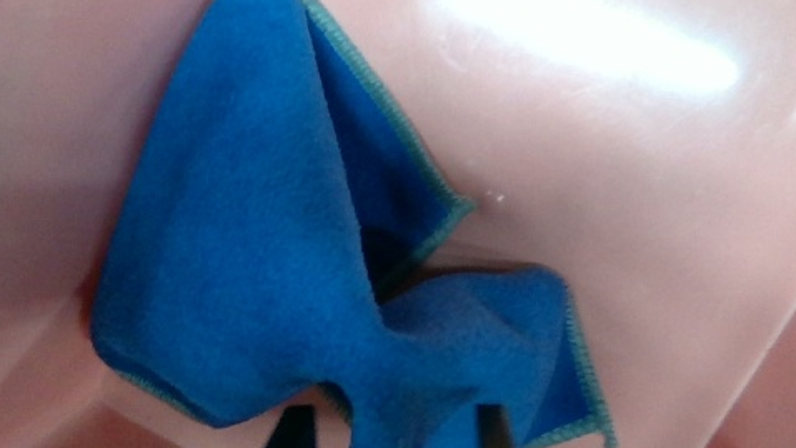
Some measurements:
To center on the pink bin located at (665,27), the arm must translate right.
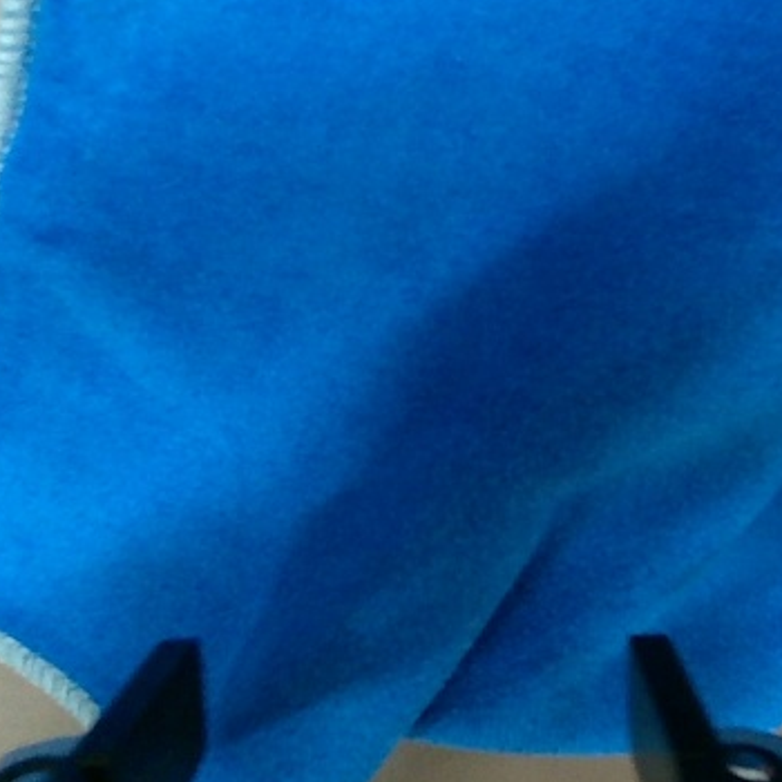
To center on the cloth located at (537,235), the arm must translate right.
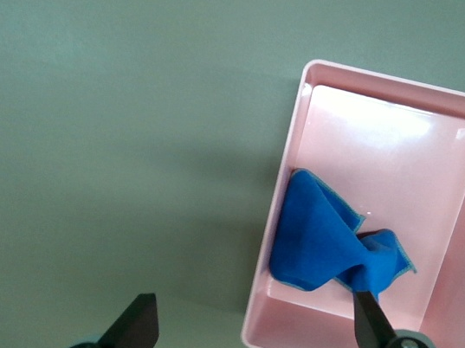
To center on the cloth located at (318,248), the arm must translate right.
